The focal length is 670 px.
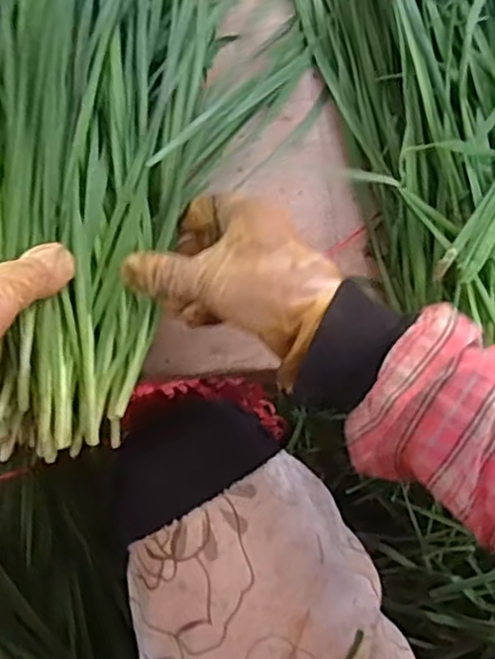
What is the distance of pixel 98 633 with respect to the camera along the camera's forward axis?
0.557m

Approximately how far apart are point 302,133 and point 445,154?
0.111m

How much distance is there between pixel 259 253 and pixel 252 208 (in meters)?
0.030

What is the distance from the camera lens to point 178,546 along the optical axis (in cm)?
38.0

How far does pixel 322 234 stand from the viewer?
48.1 cm

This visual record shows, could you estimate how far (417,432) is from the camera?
320 mm

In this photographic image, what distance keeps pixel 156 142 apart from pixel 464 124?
197 millimetres

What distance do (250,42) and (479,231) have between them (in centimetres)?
23.7

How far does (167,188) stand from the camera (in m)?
0.420

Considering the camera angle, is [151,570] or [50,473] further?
[50,473]

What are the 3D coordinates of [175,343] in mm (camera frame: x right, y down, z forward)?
(-47, 11, 448)

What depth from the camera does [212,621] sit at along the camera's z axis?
1.228ft

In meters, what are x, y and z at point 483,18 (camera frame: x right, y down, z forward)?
(0.163, -0.211, 0.479)

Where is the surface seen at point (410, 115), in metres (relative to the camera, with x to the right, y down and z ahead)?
(0.111, -0.142, 0.466)

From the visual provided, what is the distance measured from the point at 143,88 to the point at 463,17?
226 mm

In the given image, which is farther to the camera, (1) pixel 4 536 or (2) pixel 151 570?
(1) pixel 4 536

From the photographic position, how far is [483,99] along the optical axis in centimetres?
46.1

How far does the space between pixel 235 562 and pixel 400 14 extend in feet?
1.265

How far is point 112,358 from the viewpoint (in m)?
0.379

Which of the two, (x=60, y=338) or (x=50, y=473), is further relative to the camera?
(x=50, y=473)

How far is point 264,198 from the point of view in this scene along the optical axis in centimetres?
48.7
